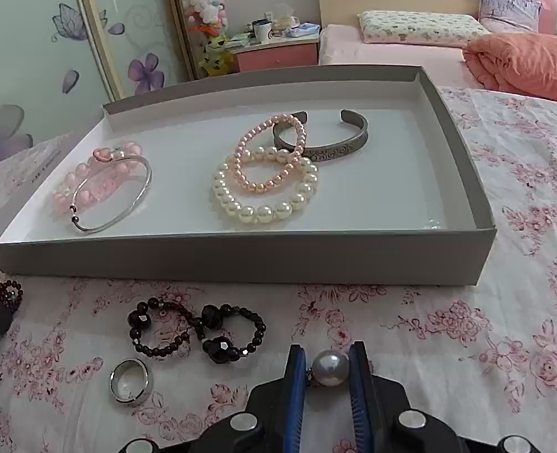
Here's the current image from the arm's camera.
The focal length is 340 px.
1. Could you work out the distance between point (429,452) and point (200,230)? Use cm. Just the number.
16.0
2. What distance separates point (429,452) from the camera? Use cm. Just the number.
5.5
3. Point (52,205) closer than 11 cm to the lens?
no
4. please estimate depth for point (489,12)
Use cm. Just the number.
139.2
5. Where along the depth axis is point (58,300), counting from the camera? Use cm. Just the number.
17.5
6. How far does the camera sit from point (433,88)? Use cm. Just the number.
21.5
